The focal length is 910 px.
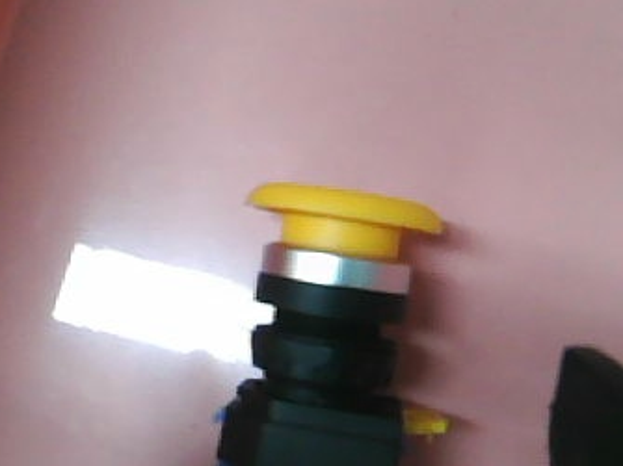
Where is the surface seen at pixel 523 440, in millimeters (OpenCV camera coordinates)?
(43, 42, 189)

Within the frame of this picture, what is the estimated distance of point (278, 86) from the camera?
20.1 centimetres

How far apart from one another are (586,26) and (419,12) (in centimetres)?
3.6

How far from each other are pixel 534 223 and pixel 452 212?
0.056 ft

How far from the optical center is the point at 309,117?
200mm

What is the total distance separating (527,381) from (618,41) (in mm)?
76

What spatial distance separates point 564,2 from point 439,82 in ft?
0.108

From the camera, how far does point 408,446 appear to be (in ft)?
0.622

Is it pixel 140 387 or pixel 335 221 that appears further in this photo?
pixel 140 387

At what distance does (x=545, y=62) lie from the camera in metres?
0.200

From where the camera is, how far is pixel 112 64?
203mm

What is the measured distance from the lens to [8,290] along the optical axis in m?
0.197

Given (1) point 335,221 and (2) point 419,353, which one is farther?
(2) point 419,353

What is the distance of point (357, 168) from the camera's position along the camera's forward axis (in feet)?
0.649

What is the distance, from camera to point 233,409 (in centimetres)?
16.0

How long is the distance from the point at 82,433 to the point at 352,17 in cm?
10.8

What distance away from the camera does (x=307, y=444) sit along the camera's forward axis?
15.1 centimetres

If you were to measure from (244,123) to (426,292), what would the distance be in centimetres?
5.4

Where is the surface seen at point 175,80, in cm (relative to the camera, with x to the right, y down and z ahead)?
(-3.1, -3.4, 20.2)

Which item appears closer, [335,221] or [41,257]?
[335,221]

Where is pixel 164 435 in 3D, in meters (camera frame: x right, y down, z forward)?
(-0.031, 0.042, 0.191)
